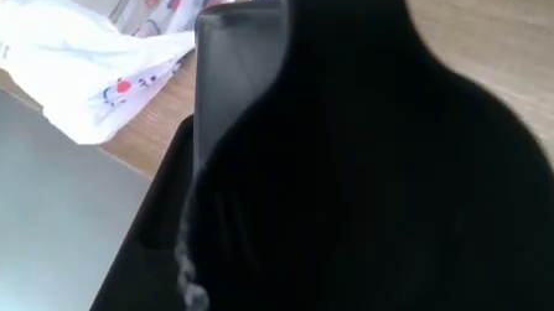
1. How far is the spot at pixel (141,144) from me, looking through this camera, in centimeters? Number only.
39.2
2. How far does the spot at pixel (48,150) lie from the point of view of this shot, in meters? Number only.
1.323
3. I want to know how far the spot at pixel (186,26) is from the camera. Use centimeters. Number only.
39.3
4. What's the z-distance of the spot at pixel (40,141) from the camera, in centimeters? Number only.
134.3
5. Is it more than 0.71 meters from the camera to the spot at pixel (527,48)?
No.
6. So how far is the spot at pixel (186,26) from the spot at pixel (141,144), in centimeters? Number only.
12.5
